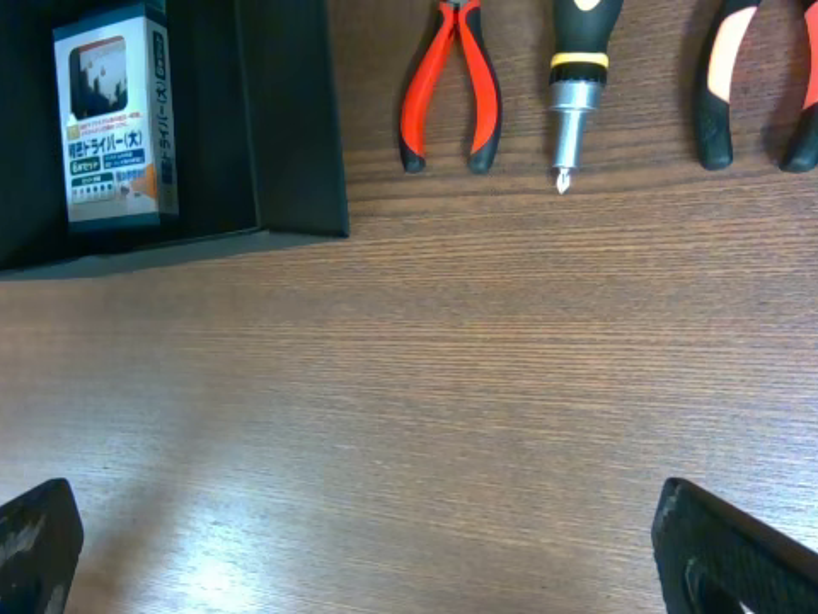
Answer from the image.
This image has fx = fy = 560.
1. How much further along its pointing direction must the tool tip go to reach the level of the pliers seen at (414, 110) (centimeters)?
About 22.7 cm.
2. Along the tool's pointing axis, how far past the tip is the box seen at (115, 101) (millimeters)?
About 287 mm.
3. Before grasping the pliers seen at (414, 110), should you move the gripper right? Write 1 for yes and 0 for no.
1
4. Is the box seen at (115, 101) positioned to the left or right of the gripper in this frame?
Left.
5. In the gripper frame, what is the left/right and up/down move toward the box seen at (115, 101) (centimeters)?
Left: 16.1 cm / up: 4.5 cm.
